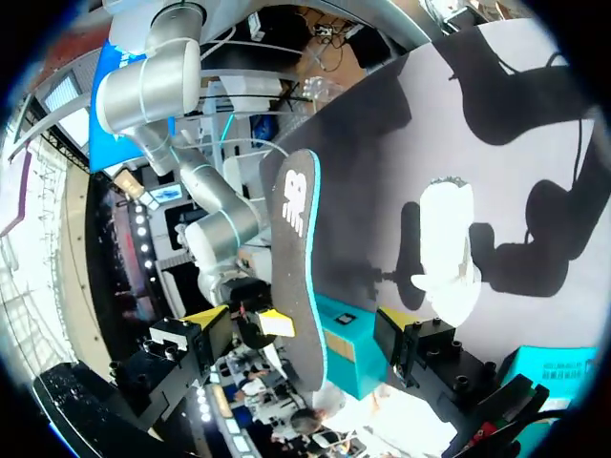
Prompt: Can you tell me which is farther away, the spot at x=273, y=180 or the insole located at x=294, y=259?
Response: spot at x=273, y=180

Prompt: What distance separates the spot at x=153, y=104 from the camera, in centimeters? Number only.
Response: 18.7

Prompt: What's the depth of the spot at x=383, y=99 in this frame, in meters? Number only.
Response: 0.361

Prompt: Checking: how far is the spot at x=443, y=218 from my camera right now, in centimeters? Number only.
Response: 25.7

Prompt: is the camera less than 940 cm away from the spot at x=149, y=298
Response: Yes.

